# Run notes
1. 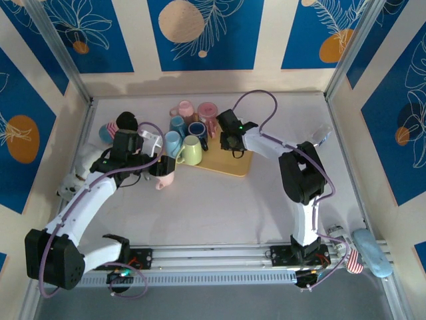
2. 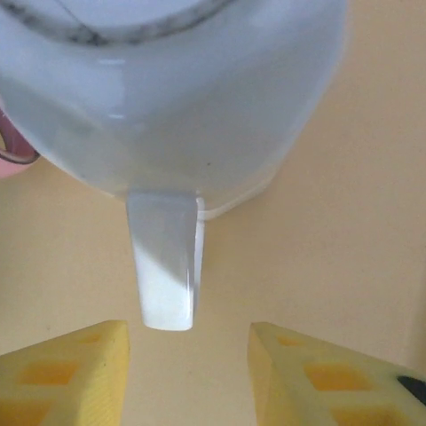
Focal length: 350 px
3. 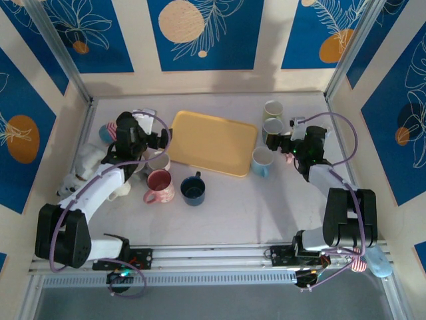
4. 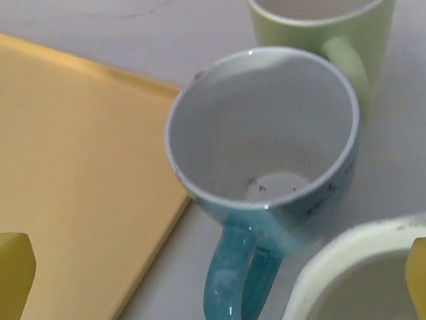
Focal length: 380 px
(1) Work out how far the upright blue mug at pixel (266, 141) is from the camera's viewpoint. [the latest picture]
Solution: Close to 22.3 centimeters.
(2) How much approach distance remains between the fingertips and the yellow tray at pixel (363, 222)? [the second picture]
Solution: Estimated 5.7 centimeters.
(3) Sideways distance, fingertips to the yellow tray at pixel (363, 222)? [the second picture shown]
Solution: About 7.2 centimeters to the right, I think.
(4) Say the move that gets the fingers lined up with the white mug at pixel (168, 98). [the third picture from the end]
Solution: Just 0.4 centimeters to the left and 6.3 centimeters up.
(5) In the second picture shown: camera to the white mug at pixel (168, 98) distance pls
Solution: The white mug at pixel (168, 98) sits about 6.2 centimeters away.
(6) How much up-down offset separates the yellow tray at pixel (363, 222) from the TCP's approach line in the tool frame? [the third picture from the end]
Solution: 0.5 centimeters up in the tool frame.
